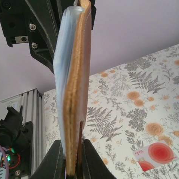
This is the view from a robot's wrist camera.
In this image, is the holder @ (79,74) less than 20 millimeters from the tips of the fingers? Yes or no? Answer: no
